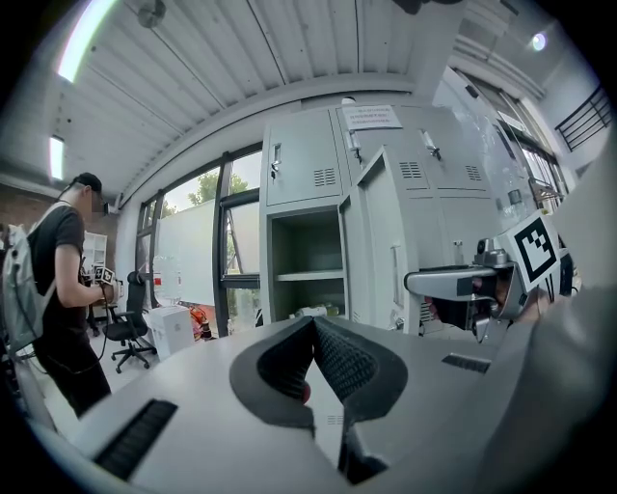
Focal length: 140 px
### Is pixel (236, 254) nearer than 320 centimeters to the camera or not? Return a boolean.
true

### Locate a door with one point.
(386, 242)

